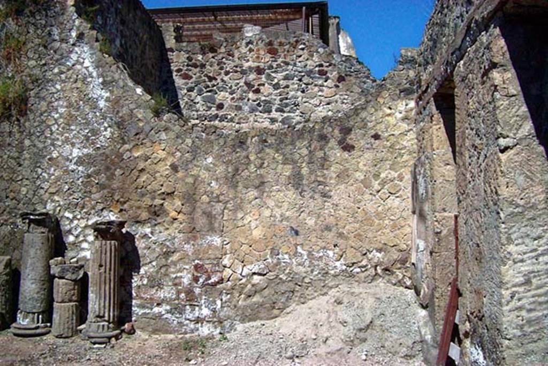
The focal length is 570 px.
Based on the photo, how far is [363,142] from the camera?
5.99 meters

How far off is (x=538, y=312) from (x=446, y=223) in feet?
5.70

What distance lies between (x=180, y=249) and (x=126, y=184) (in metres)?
1.01

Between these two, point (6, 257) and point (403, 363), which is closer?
point (403, 363)

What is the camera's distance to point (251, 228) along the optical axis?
6.12 meters

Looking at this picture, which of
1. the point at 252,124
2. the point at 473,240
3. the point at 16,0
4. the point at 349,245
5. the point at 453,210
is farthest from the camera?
the point at 252,124

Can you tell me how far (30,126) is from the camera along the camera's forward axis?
6.92 meters

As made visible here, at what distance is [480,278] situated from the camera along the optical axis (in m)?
3.59

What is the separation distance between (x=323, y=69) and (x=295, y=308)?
5.14 m

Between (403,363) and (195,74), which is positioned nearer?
(403,363)

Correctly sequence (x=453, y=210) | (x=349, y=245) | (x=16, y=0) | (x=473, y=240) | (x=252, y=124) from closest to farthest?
(x=473, y=240) → (x=453, y=210) → (x=349, y=245) → (x=16, y=0) → (x=252, y=124)

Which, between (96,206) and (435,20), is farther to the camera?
(96,206)

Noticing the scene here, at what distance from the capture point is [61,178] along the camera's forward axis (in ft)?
22.1

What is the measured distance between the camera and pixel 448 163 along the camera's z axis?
493cm

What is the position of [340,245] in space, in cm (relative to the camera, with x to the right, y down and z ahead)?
(69, 64, 594)

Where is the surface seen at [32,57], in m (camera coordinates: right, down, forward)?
(-3.00, -1.56, 7.10)

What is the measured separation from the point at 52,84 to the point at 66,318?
279 centimetres

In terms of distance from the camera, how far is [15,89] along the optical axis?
6980mm

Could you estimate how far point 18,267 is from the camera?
22.2ft

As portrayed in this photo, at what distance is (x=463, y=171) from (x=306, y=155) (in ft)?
7.47

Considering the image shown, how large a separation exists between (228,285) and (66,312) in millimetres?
1823

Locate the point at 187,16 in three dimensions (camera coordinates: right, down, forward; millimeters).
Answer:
(-1891, -3642, 12508)

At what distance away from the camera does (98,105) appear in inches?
265
